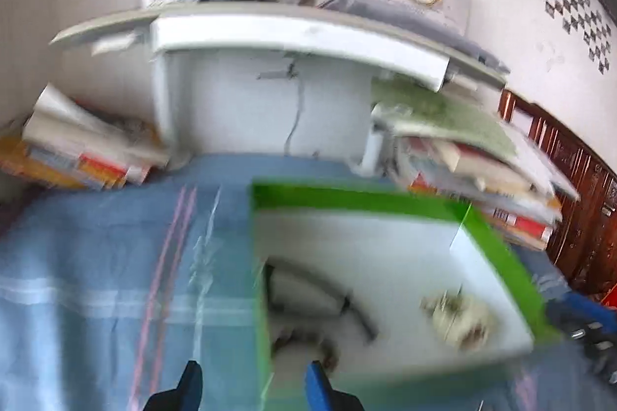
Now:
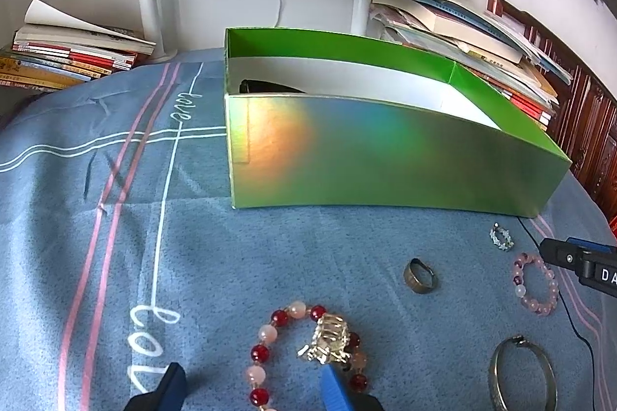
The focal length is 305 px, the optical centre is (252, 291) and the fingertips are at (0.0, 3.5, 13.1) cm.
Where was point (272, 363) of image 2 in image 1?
out of view
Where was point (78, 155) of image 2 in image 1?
[98, 318]
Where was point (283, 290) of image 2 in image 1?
out of view
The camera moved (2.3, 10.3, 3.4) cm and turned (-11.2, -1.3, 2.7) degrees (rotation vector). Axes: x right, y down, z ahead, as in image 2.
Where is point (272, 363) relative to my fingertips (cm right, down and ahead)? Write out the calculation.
In image 1: out of view, so can't triangulate
Estimated depth ≈ 13.1 cm
Right of the camera = (x - centre x) · depth / focal length = (272 - 252) · 13.1 / 305 = 0.9 cm
Down from the camera = (y - centre y) · depth / focal length = (363 - 291) · 13.1 / 305 = 3.1 cm
From the fingertips = (right, down, depth) - fingertips = (0.9, 3.1, 13.1) - (0.0, 3.5, 13.1) = (0.9, -0.4, 0.0) cm
If I closed now, would that point be between the fingertips? yes
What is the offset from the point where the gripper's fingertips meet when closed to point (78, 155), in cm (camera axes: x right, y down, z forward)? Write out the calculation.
In image 1: (98, 318)
Lens distortion: too large to triangulate
Estimated depth ≈ 22.4 cm
Right of the camera ≈ -15.8 cm
Down from the camera ≈ -12.3 cm
From the fingertips = (right, down, depth) - fingertips = (-15.8, -12.3, 22.4) - (0.0, 3.5, 13.1) = (-15.8, -15.8, 9.3) cm
If I closed now, would that point be between the fingertips? no
